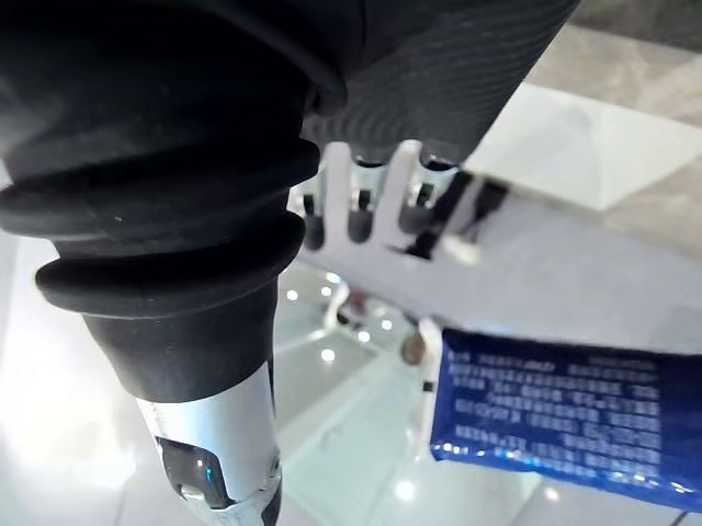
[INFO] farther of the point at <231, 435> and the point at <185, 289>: the point at <231, 435>
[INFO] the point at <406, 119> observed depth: 3.6 inches
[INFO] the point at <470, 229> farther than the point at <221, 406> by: 26.3 inches
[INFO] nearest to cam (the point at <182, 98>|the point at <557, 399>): the point at <182, 98>
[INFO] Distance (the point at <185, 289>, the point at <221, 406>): 1.2 inches
